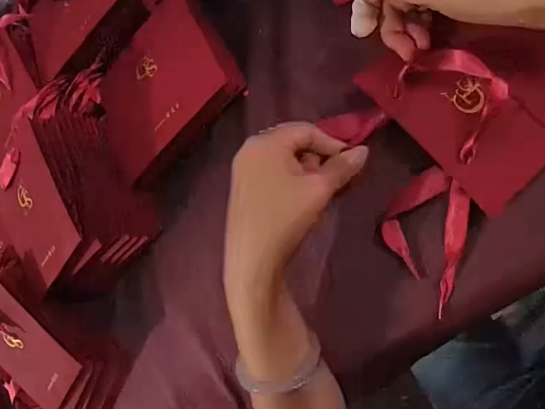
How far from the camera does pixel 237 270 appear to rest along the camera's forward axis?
275 millimetres

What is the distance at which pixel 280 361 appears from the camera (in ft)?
0.932

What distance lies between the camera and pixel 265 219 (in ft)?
0.890

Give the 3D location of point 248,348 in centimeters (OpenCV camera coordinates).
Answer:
(-1.8, 9.4, 28.4)

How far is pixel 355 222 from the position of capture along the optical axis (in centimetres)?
32.4

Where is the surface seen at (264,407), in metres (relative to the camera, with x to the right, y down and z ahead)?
(-0.010, 0.145, 0.299)

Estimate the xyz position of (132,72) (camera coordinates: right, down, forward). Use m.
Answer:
(-0.144, -0.132, 0.417)

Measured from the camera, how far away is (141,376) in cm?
46.0

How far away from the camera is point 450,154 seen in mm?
273

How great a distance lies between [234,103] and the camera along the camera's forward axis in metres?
0.377

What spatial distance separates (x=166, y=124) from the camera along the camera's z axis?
37.9 centimetres

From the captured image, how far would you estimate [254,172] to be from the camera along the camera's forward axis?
27.6 centimetres
